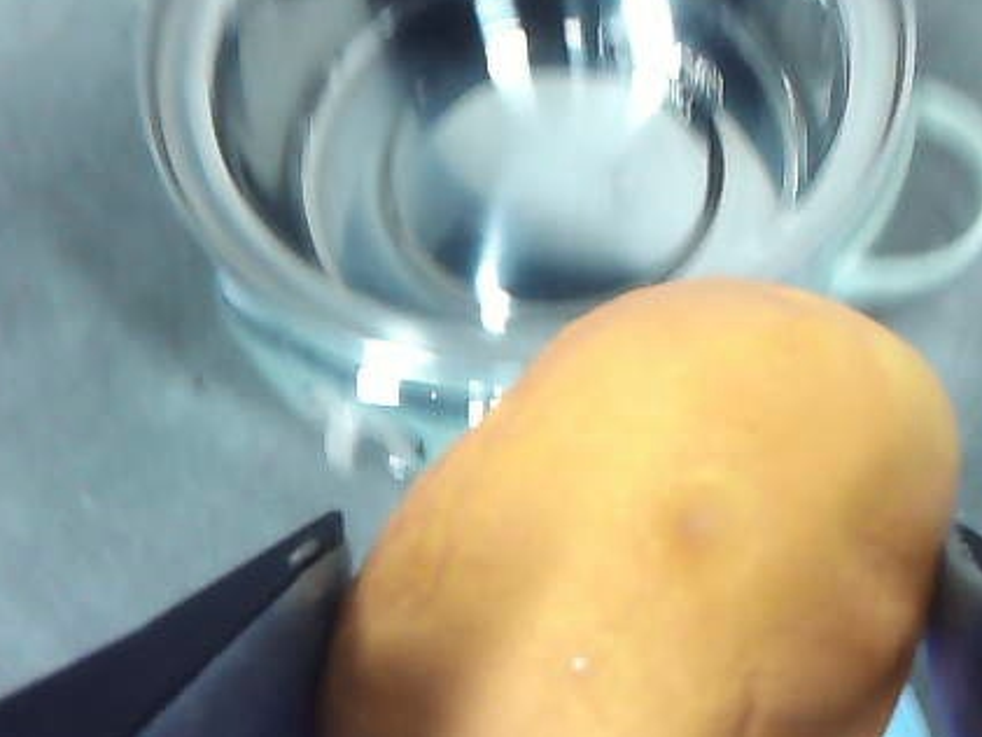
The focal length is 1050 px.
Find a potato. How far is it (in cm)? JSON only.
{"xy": [651, 586], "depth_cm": 10.7}
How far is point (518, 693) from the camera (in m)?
0.105
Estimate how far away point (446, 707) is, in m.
0.109
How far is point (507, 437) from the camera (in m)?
0.123
